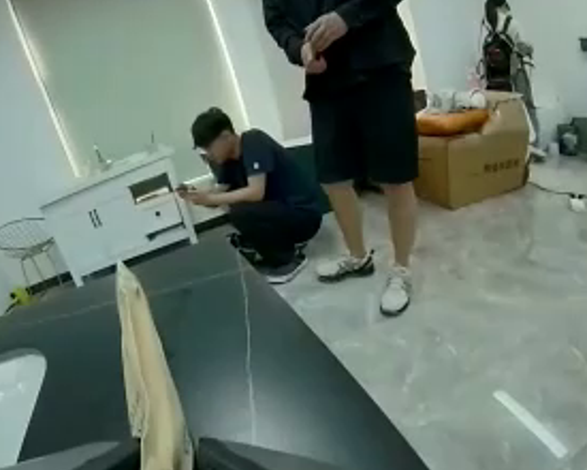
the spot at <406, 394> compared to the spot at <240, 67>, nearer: spot at <406, 394>
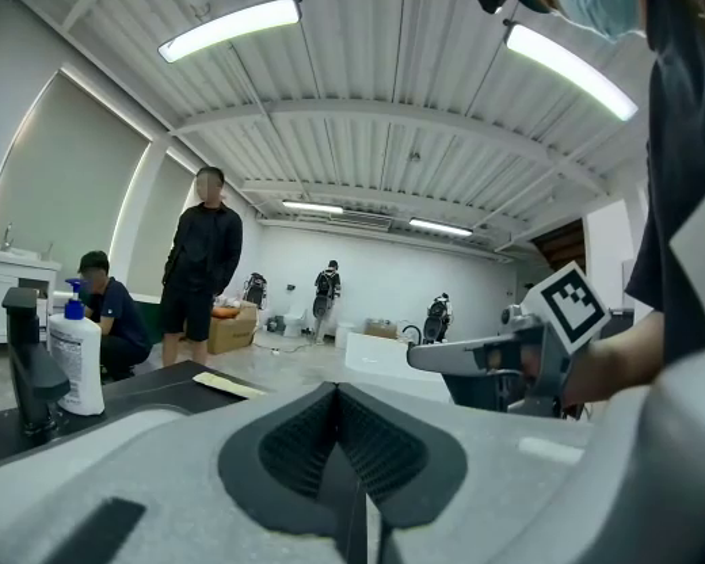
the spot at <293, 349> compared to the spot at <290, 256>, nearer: spot at <293, 349>
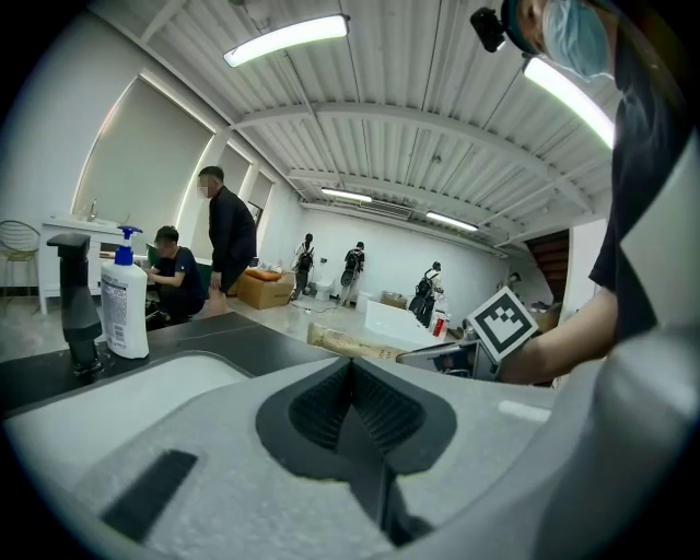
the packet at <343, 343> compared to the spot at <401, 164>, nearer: packet at <343, 343>
